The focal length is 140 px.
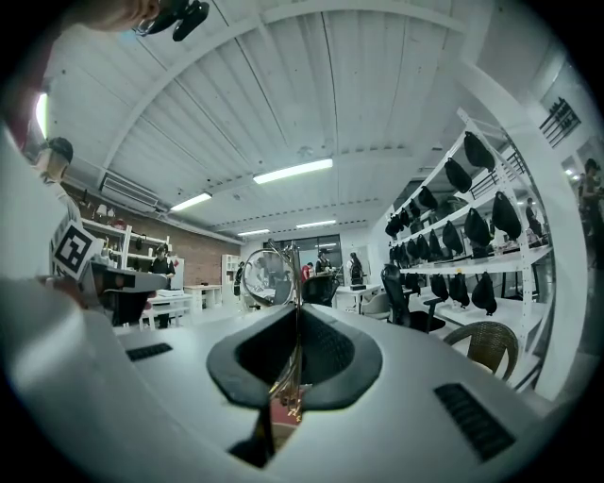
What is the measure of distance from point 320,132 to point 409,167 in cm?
173.0

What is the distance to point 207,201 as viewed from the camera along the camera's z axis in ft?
10.101

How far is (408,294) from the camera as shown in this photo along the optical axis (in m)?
1.501

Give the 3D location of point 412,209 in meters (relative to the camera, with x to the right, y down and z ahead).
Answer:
(1.242, -0.291, 1.328)

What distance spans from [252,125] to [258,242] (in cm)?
402.0

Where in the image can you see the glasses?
(266, 276)

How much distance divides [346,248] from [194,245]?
500.8 centimetres

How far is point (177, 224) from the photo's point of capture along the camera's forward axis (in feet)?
10.929

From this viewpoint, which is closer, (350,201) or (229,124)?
(229,124)

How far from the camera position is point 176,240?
3.406m

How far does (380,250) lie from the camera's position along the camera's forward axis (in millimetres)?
4272

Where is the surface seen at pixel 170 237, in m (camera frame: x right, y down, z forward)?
(-3.728, 0.035, 3.211)

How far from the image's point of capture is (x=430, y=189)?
1108 mm

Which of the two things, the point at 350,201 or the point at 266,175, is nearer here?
the point at 266,175

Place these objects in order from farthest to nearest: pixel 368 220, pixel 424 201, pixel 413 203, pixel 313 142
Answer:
pixel 368 220 → pixel 313 142 → pixel 413 203 → pixel 424 201

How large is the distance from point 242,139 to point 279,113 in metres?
0.641

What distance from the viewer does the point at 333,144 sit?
1.870 m

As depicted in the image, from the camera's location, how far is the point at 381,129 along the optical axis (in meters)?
1.548
